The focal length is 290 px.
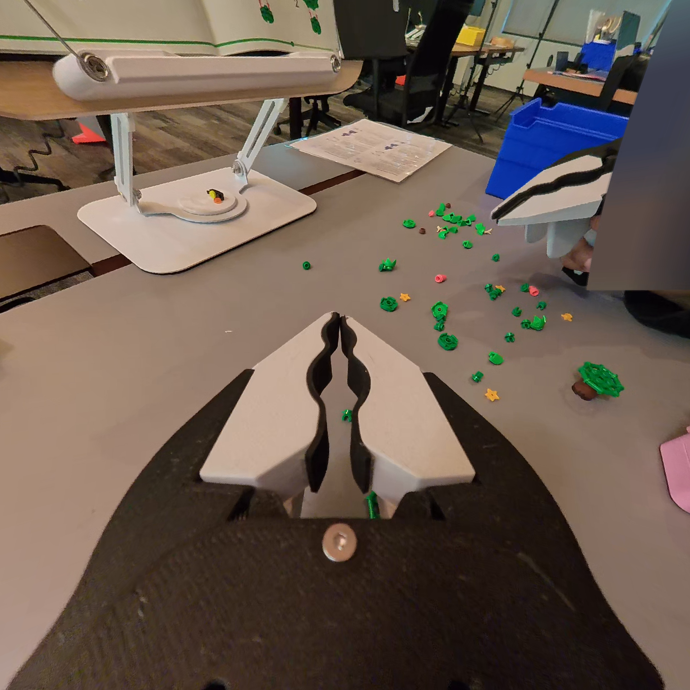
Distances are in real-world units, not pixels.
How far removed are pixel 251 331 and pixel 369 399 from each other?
171 mm

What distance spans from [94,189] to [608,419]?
565mm

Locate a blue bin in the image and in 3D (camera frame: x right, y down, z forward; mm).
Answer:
(552,142), at (275, -269, 383)

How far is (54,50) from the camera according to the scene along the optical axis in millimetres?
150

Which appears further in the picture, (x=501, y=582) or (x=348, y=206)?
(x=348, y=206)

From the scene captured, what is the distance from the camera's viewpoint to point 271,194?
0.382 meters

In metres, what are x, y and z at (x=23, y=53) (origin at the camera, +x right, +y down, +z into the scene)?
(-0.161, -0.146, 0.145)

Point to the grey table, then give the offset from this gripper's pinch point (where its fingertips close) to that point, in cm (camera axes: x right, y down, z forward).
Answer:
(187, 373), offset (-11.0, 3.4, 4.9)

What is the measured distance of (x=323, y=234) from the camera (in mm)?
339

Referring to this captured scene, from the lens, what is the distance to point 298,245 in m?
0.319

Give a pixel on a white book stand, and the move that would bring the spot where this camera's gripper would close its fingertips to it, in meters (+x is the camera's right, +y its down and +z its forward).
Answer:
(198, 228), offset (-0.158, -0.111, 0.159)

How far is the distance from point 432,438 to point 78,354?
0.805 ft

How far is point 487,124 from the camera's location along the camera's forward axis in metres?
3.768

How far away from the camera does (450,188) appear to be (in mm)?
471

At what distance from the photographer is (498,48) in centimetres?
314.7

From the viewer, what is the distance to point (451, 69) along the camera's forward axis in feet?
10.887

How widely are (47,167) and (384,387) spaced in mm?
2780

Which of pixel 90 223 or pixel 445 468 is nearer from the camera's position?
pixel 445 468

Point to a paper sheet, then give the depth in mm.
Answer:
(373, 149), 548 mm

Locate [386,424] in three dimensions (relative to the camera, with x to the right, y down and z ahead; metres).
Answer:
(0.011, 0.021, 0.077)

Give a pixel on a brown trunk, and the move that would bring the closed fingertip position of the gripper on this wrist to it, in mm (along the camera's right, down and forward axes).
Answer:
(584, 391), offset (182, 50, 68)

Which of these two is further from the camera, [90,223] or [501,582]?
[90,223]
